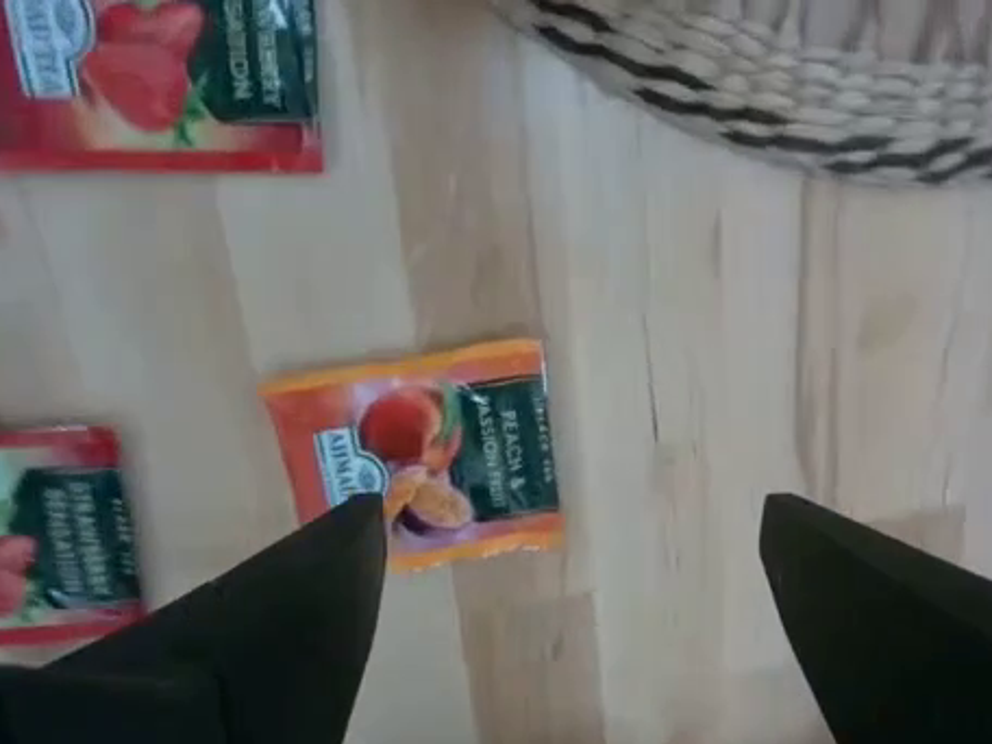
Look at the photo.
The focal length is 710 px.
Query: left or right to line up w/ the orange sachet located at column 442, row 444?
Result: Left.
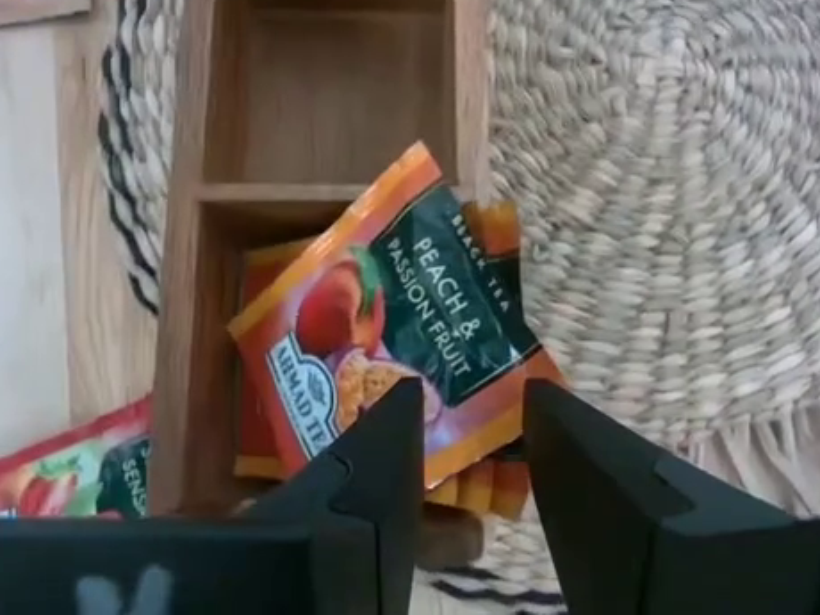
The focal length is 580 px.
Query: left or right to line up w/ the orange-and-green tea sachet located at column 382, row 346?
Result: Left.
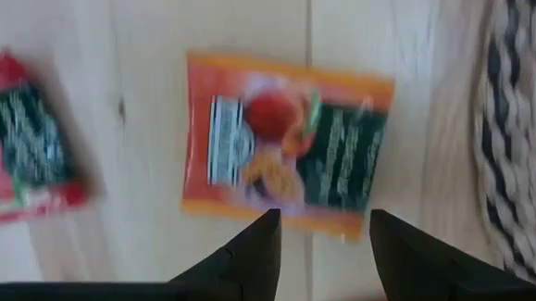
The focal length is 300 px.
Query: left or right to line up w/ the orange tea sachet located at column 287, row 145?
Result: Left.
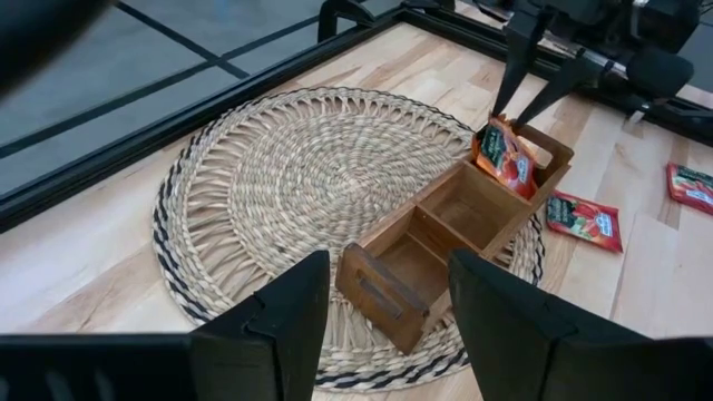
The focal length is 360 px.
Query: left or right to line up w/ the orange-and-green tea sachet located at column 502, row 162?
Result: Right.
